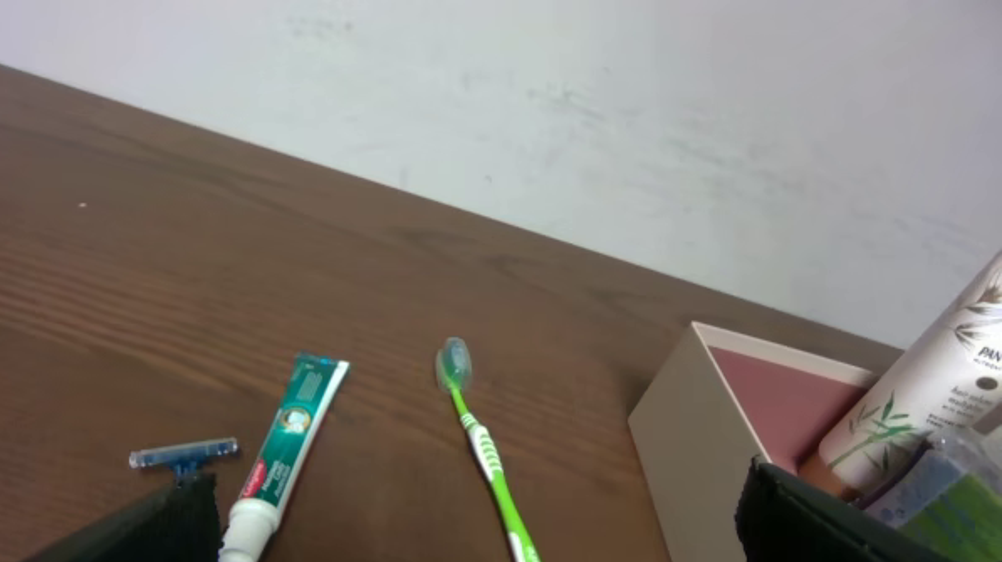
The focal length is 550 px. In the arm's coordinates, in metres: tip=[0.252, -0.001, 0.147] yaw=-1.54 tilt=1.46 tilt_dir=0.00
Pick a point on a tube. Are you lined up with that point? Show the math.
Tube: pixel (318, 376)
Going straight down, the gripper lands: below the image
Error right in the image ≈ -0.043 m
Error up in the image ≈ 0.192 m
Image right, in the arm's axes = (cos(yaw), sin(yaw)) = (cos(-1.54), sin(-1.54)) = (0.031, -1.000)
Image up, in the arm's axes = (-sin(yaw), cos(yaw)) = (1.000, 0.031)
Move = error right × image right + error up × image up = -0.043 × (0.031, -1.000) + 0.192 × (1.000, 0.031) = (0.191, 0.049) m
Goal = tip + move = (0.252, -0.001) + (0.191, 0.049) = (0.443, 0.048) m
Length of the move = √(0.191² + 0.049²) = 0.197 m
Lined up (within 0.02 m)? 0.197 ≥ 0.02, so no
